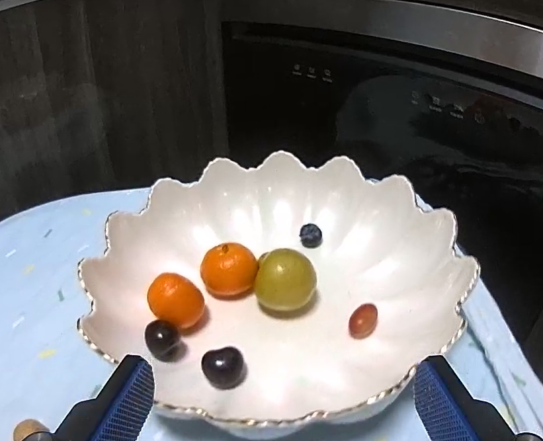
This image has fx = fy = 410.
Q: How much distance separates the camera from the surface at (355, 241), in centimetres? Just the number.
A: 35.9
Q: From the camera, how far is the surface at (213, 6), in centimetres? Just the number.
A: 61.9
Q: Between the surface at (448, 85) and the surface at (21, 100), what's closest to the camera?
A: surface at (448, 85)
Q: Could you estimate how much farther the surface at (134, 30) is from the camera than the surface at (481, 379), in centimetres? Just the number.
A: 32.3
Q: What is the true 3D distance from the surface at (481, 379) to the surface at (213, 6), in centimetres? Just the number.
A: 65.1
